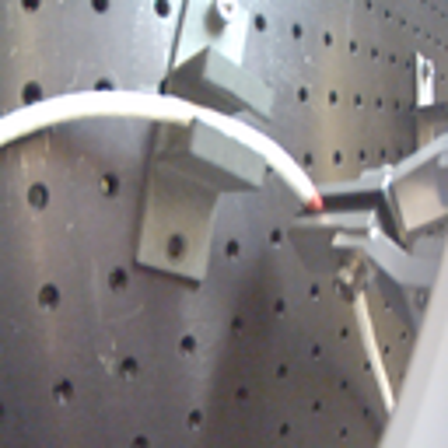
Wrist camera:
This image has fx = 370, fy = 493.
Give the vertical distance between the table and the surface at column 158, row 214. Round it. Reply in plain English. The surface at column 158, row 214 is 0 cm above the table.
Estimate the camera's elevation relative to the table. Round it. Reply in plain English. The camera is 12 cm above the table.
